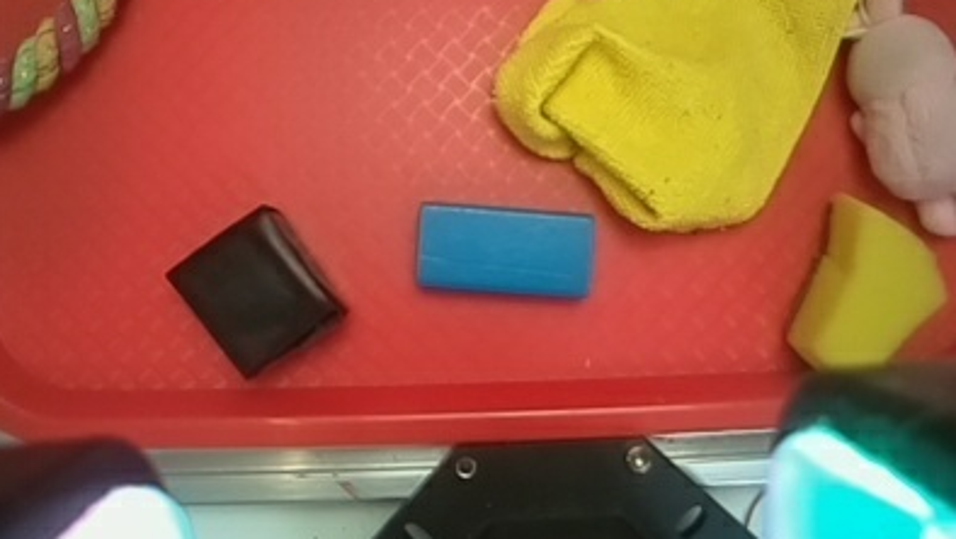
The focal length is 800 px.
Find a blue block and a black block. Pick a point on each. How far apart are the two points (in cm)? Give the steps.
Blue block: pixel (508, 251), depth ≈ 28.8 cm
Black block: pixel (255, 292), depth ≈ 28.1 cm
Offset in the image plane ≈ 9.0 cm
Depth offset = 28.8 − 28.1 = 0.7 cm
Straight-line distance = √(offset in the image plane² + depth offset²) = √(9.0² + 0.7²) = 9.0 cm
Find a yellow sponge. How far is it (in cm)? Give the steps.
Pixel: (867, 287)
Edge pixels: (812, 275), (932, 315)
Apparent span = √((932 − 812)² + (315 − 275)²) = 126 px
Physical span ≈ 4.7 cm
Depth = focal length × physical span / apparent span = 800 × 4.7 / 126 = 29.8 cm
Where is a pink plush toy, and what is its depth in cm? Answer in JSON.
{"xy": [923, 112], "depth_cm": 28.9}
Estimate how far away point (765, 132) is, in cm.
29.4
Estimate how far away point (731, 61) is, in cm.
29.3
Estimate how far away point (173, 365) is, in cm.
29.6
